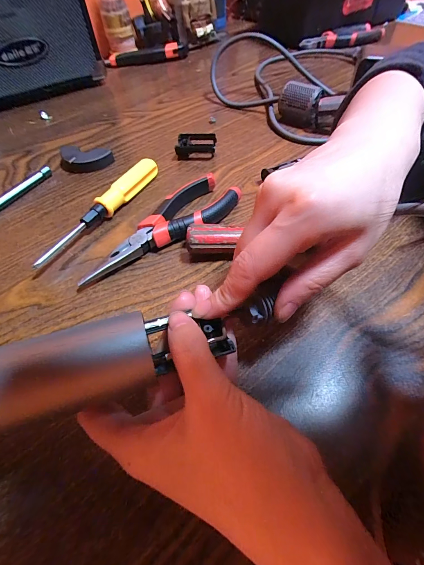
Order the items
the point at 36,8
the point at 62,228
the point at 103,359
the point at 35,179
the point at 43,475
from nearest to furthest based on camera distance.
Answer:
the point at 103,359 → the point at 43,475 → the point at 62,228 → the point at 35,179 → the point at 36,8

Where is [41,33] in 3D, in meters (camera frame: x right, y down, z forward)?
(-0.223, -0.326, 0.382)

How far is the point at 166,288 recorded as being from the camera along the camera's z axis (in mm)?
227

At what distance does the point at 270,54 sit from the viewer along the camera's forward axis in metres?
0.492

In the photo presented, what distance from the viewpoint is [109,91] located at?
1.464 ft

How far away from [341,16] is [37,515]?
0.748m

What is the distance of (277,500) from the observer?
0.101m

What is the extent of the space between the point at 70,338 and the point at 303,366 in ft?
0.447

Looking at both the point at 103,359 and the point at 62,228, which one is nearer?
the point at 103,359

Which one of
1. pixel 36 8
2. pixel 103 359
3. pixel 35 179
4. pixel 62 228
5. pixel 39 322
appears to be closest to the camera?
pixel 103 359

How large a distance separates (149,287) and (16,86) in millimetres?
399

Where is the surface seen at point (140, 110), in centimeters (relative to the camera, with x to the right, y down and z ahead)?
(-9.9, -24.0, 40.9)

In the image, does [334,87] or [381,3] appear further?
[381,3]

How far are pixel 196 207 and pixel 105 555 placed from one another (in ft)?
0.823

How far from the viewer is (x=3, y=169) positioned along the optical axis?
33.5cm

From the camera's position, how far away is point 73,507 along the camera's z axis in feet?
0.486

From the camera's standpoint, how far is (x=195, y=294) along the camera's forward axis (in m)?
0.168

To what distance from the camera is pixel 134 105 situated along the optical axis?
0.421 m

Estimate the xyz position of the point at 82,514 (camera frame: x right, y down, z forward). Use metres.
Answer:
(-0.065, 0.116, 0.146)

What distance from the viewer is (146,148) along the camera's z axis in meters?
0.351

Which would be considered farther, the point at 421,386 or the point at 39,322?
the point at 39,322

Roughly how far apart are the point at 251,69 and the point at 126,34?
0.719 feet

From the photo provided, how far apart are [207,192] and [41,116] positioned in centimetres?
29.5
